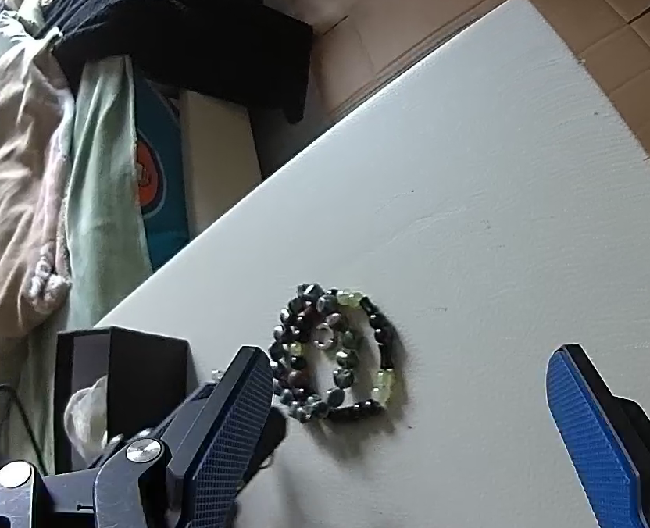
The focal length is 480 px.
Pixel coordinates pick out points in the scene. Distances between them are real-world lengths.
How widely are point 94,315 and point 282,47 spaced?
0.721 metres

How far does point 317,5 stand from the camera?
1052 mm

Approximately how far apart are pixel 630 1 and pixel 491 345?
2.313 ft

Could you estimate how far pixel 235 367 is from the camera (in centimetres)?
10.7

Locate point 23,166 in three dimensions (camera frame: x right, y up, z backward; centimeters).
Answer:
(-46.1, 13.2, -61.1)

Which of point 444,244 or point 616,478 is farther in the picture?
point 444,244

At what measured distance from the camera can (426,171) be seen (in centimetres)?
21.7

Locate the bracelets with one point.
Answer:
[337, 358]

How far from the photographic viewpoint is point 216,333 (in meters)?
0.294

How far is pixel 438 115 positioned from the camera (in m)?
0.218

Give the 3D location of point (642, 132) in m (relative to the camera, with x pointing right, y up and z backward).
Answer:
(0.420, 0.174, -0.524)

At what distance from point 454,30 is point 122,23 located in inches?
22.84

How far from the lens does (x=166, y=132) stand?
71.8 centimetres

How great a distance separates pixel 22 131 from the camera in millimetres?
627

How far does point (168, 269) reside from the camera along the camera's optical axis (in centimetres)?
34.7

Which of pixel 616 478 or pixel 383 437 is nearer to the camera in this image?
pixel 616 478

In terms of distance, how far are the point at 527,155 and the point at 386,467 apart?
0.149m

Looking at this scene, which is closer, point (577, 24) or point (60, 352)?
point (60, 352)
